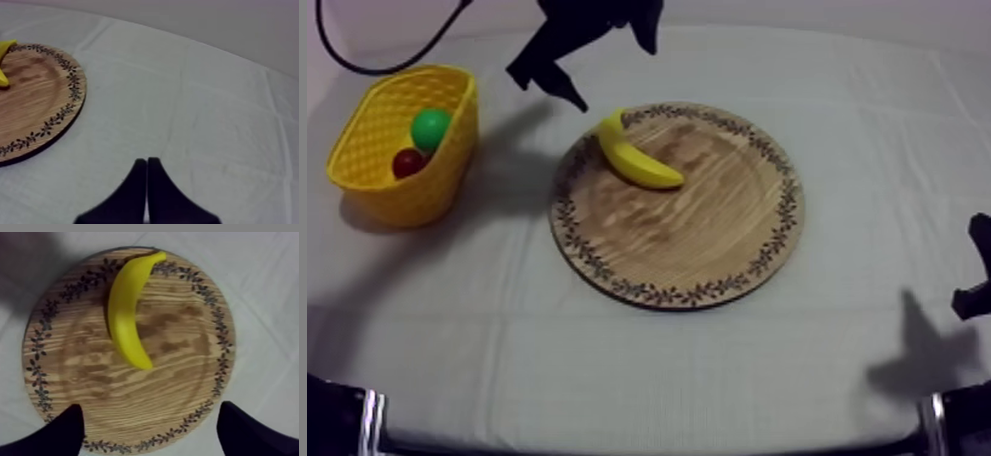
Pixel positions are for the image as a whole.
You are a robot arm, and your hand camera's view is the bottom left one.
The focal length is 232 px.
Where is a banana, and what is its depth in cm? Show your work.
Position in the image: (125, 315)
Edges: (126, 360), (139, 256)
Apparent size = √((139 − 126)² + (360 − 256)²) = 105 px
True size ≈ 13.4 cm
Depth = focal length × true size ÷ apparent size = 232 × 13.4 ÷ 105 = 29.6 cm
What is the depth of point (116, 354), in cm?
30.8
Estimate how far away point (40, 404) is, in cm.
28.8
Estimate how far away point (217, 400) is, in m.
0.384
